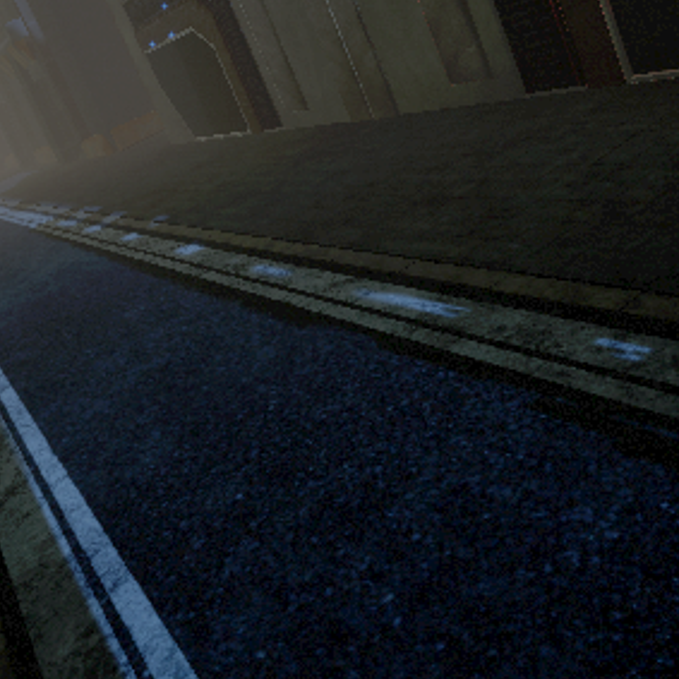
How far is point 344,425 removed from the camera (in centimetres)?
579

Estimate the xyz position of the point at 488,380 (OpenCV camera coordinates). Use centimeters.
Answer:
(98, 22, 564)

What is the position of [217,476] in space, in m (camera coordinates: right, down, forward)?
(-0.92, 0.95, 5.81)

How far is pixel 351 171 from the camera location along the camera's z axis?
39.6 ft

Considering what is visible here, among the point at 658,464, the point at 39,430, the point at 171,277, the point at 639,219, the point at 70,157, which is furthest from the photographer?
the point at 70,157

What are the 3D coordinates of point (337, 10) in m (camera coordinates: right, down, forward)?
(-0.02, -6.32, 14.05)

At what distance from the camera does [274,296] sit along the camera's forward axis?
8.60 m

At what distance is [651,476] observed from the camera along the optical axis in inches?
172

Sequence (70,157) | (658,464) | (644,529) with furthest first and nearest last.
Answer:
(70,157) → (658,464) → (644,529)

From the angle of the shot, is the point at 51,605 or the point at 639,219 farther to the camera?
the point at 639,219

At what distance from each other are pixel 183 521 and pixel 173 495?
37 cm

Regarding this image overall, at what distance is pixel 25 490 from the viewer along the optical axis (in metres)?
6.70

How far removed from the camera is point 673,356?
17.0 ft

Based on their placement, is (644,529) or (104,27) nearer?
(644,529)

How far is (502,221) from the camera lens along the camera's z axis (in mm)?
7909

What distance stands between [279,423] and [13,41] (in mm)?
30568

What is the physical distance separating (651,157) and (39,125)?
1428 inches

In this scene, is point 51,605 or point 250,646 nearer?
point 250,646

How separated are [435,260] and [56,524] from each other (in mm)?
4157

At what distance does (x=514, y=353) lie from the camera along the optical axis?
19.1 feet

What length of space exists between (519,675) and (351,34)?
12.7m

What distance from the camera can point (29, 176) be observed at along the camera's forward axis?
3782 centimetres

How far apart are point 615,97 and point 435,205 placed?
123 inches
